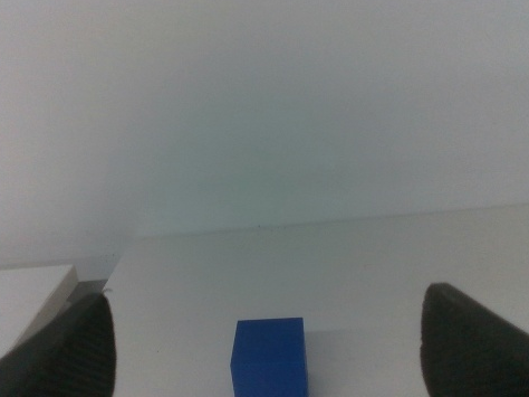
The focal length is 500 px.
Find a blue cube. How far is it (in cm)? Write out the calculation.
Position in the image: (269, 374)
Opposite edges: (232, 357), (305, 357)
Apparent size = 305 - 232 = 73 px
Real size ~ 4.9 cm
Depth = focal length * real size / apparent size = 500 * 4.9 / 73 = 33.6 cm
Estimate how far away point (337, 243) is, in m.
0.590
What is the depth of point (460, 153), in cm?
60.6
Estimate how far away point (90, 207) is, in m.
0.647
